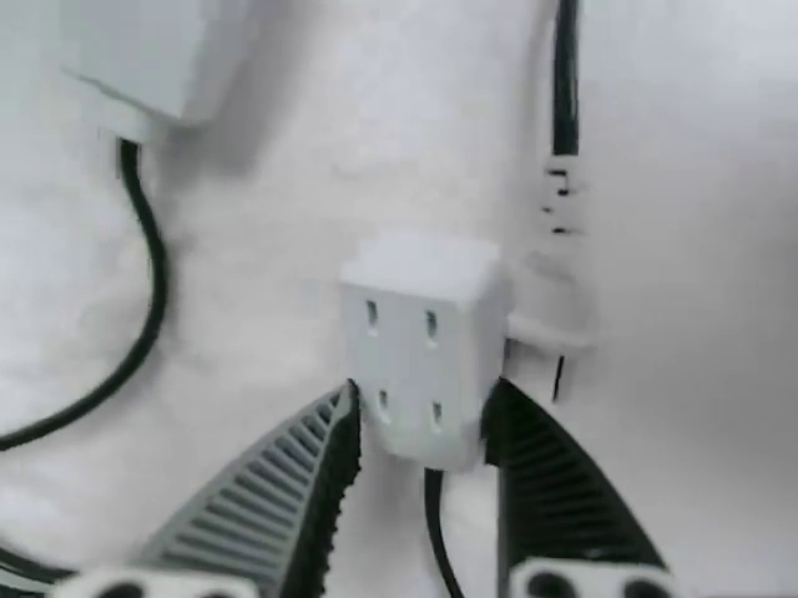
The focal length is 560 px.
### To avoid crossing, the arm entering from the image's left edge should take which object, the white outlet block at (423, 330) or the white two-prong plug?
The white outlet block.

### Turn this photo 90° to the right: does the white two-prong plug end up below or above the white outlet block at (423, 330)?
Below.

